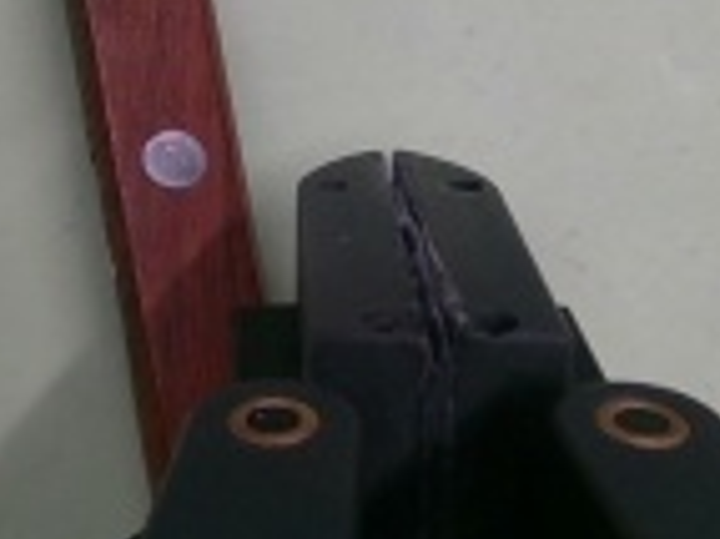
### Is pixel (x=697, y=420) nearer to the point the photo was taken from than pixel (x=22, y=390)?
yes

### Pixel (x=641, y=526): less than 3cm from camera?
no

### camera-to-pixel (x=697, y=334) minus camera-to-pixel (x=178, y=264)?
2.2cm

